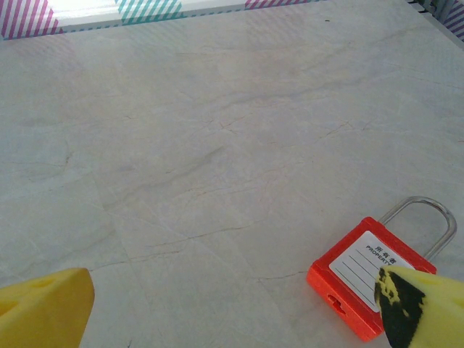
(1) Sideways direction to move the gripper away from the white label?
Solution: Left.
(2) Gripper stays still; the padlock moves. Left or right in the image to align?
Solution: Left.
